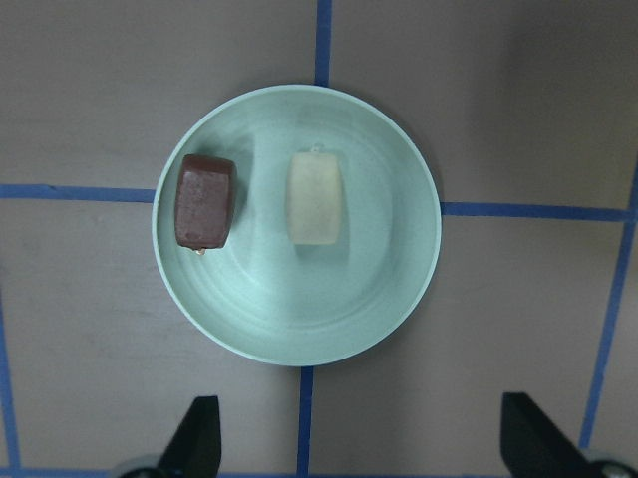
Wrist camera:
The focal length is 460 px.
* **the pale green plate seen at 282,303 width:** 7.8 inches
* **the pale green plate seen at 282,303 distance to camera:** 13.9 inches
